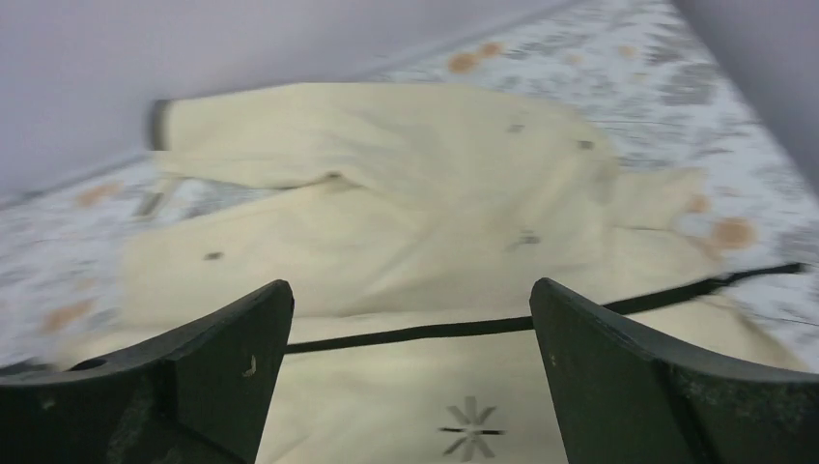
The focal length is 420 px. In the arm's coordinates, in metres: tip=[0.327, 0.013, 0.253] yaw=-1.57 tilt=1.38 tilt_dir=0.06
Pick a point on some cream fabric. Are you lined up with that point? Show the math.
Cream fabric: at (462, 197)
Going straight down, the gripper lands at: (500, 386)
Offset right in the image ≈ -0.019 m
Offset up in the image ≈ 0.178 m
Image right, in the arm's axes = (cos(yaw), sin(yaw)) = (cos(-1.57), sin(-1.57)) = (0.001, -1.000)
Image up, in the arm's axes = (-sin(yaw), cos(yaw)) = (1.000, 0.001)
Move = offset right · image right + offset up · image up = -0.019 · (0.001, -1.000) + 0.178 · (1.000, 0.001) = (0.178, 0.019) m
Goal = tip + move = (0.327, 0.013) + (0.178, 0.019) = (0.505, 0.032) m
Length of the move = √(0.178² + 0.019²) = 0.179 m
Lined up (within 0.02 m)? 0.179 ≥ 0.02, so no
